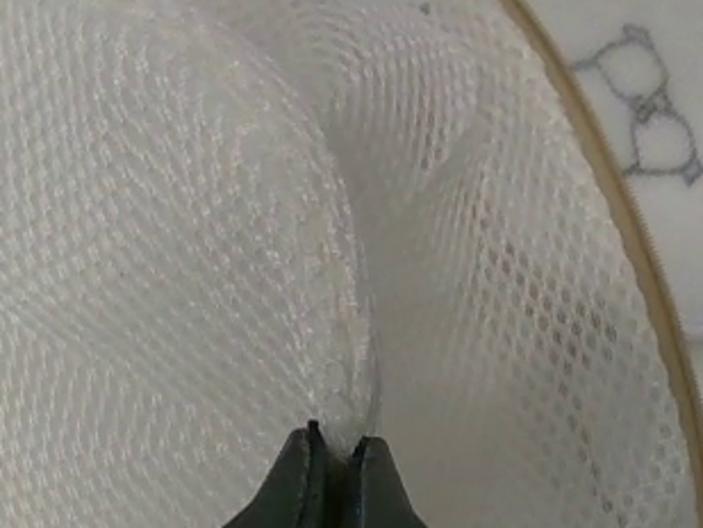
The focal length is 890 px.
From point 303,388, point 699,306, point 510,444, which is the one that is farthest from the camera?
point 699,306

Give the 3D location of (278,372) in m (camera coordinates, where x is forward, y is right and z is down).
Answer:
(0.158, -0.013, 0.019)

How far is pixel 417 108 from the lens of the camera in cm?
20.3

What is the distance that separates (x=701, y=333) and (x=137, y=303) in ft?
0.587

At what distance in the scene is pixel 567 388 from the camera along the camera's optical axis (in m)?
0.195

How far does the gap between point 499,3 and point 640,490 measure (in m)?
0.117

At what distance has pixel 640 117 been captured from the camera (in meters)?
0.289

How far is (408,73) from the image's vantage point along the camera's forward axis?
8.07 inches

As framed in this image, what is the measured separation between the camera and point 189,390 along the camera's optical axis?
172mm

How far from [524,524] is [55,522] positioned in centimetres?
10.2

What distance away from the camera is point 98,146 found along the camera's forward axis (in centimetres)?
17.2

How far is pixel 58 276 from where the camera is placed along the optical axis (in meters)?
0.182

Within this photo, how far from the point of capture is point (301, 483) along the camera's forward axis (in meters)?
0.116

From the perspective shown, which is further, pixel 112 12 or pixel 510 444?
pixel 510 444

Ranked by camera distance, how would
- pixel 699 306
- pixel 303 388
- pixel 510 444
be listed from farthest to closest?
pixel 699 306 > pixel 510 444 > pixel 303 388

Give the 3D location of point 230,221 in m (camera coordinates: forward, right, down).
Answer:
(0.161, -0.021, -0.007)

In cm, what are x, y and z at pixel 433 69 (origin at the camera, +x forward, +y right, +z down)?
(20.6, 1.9, -4.4)

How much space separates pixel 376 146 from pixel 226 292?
0.177ft

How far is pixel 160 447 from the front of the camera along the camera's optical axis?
0.577 ft

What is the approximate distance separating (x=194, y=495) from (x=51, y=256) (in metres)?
0.056

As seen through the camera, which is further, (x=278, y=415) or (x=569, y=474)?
(x=569, y=474)

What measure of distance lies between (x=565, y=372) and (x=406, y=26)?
0.087 m

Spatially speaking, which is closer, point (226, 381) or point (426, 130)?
point (226, 381)
